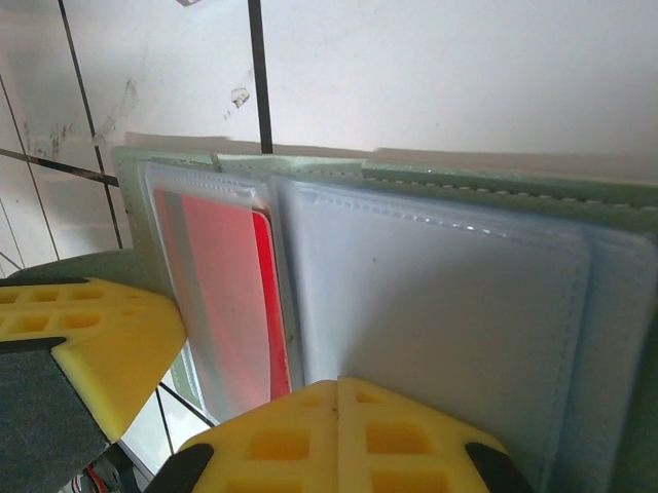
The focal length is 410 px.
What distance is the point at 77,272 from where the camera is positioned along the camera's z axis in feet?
0.501

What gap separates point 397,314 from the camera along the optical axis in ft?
0.249

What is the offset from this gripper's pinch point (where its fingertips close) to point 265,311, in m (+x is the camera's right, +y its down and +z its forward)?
(-0.017, -0.020, 0.006)

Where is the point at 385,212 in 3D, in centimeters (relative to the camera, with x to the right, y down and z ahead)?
(1.0, -0.7, 7.0)

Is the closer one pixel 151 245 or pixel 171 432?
pixel 151 245

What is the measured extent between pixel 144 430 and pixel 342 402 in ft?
0.719

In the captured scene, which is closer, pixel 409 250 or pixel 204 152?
pixel 409 250

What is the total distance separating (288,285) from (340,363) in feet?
0.069

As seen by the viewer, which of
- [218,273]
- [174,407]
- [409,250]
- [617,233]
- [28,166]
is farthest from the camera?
[28,166]

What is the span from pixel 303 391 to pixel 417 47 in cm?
6.6

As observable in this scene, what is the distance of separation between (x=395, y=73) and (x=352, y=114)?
0.038 ft

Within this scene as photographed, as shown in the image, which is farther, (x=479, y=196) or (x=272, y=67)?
(x=272, y=67)

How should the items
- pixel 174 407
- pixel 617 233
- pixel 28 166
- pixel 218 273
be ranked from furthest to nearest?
pixel 28 166 > pixel 174 407 > pixel 218 273 > pixel 617 233

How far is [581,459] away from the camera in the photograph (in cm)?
6.1

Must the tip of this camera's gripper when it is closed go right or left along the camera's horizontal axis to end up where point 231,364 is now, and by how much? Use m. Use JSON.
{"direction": "left", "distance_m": 0.031}

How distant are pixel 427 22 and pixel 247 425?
72 mm

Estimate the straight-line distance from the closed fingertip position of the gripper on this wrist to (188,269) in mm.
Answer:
61

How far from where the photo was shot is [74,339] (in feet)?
0.357

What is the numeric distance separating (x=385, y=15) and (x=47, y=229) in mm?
248

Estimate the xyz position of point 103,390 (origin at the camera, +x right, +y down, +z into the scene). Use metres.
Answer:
(-0.063, 0.039, 0.112)

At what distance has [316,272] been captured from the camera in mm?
86

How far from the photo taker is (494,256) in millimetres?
61

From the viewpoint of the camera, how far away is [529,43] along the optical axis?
55 millimetres

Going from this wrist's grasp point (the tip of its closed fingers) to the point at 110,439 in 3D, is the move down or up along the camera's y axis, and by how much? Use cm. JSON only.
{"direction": "down", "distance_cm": 2.0}

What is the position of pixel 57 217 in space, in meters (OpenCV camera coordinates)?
(-0.148, -0.018, 0.220)

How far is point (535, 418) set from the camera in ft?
0.211

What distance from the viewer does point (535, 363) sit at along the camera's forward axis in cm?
6.1
